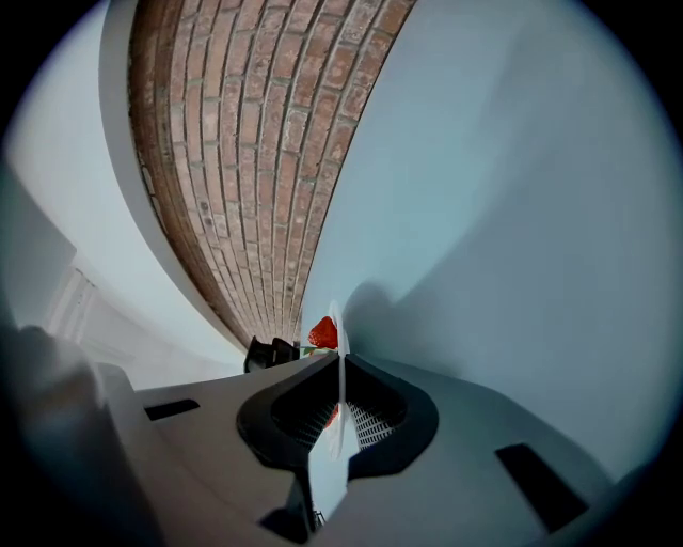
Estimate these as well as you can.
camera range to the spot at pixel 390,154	16.2 cm
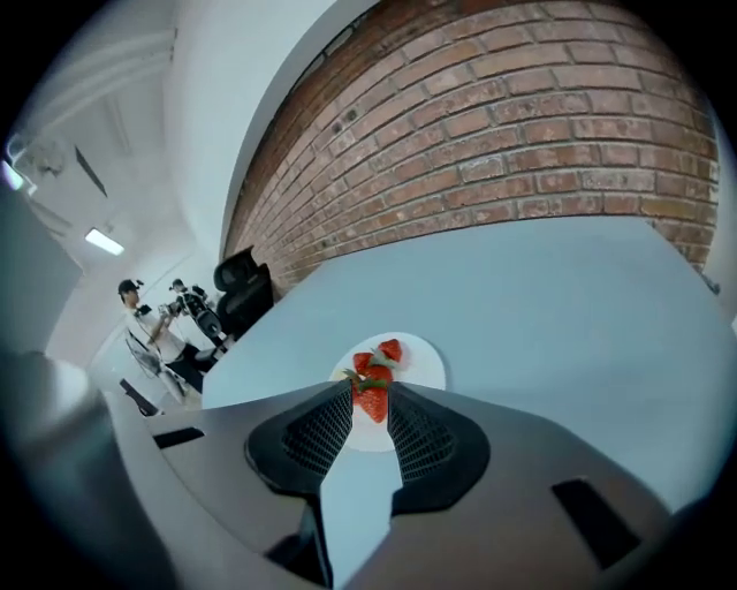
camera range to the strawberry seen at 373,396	16.3 cm
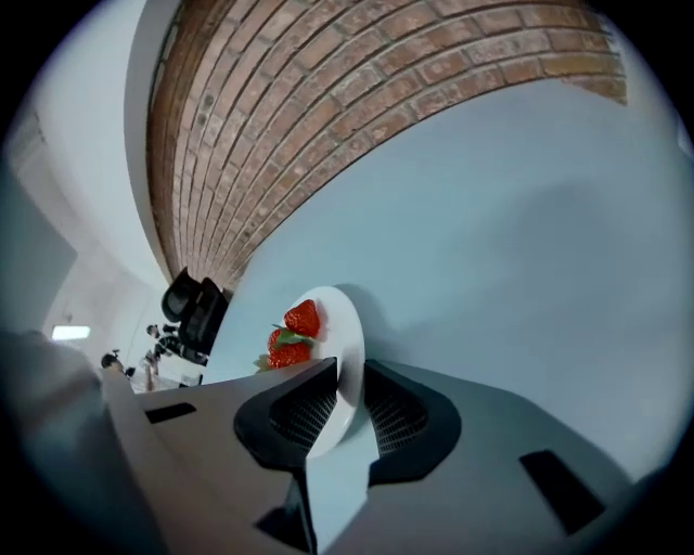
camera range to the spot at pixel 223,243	80.2 cm
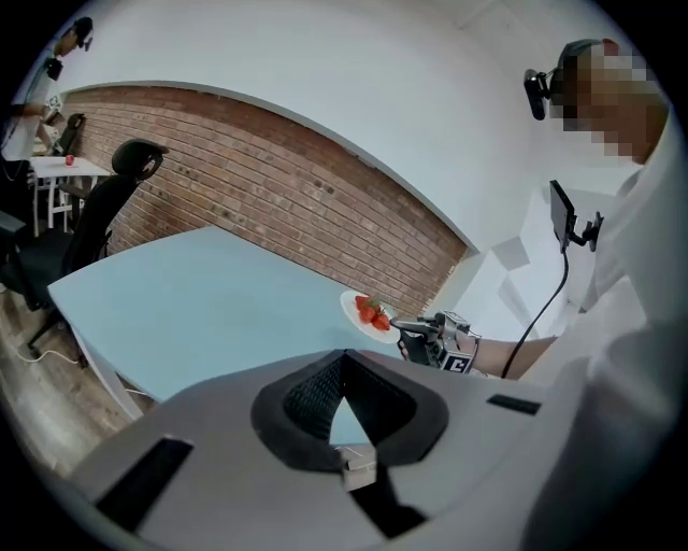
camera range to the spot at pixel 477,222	85.4 cm
